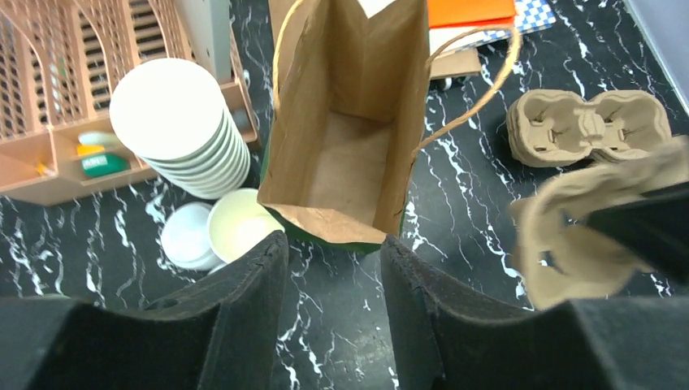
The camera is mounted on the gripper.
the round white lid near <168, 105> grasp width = 88 mm
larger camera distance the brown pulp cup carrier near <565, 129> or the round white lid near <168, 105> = the brown pulp cup carrier
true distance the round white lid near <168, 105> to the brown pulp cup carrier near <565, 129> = 519 mm
